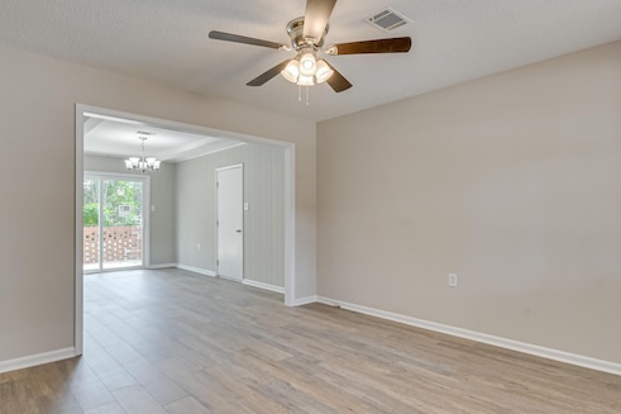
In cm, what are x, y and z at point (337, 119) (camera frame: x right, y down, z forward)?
(34, -115, 482)

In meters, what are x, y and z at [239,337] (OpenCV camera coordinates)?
(-0.68, 1.24, 3.45)

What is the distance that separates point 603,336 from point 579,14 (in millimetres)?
2300

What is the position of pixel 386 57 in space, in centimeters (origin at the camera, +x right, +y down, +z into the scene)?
(61, -121, 299)

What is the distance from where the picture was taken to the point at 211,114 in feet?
12.7

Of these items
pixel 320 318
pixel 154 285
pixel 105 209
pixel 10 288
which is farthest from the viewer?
pixel 105 209

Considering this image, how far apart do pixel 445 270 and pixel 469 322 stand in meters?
0.52

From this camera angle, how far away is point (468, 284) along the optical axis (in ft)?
11.8

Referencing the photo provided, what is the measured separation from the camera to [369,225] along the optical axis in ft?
14.5

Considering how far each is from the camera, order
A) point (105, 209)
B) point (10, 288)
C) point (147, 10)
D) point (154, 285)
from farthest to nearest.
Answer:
point (105, 209)
point (154, 285)
point (10, 288)
point (147, 10)

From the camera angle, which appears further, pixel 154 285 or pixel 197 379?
pixel 154 285

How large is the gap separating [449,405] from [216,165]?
5.73 m

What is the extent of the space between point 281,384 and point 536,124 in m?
2.95

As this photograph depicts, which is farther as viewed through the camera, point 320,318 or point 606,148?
point 320,318

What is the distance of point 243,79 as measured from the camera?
3388 mm

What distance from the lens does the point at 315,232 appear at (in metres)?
5.03

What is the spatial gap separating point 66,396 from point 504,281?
11.5ft

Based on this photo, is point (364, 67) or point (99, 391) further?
point (364, 67)

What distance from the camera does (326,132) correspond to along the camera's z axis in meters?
4.95

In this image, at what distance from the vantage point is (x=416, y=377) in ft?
8.81

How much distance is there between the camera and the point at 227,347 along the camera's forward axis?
3172mm

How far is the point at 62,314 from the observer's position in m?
2.87

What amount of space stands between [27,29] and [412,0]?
260cm
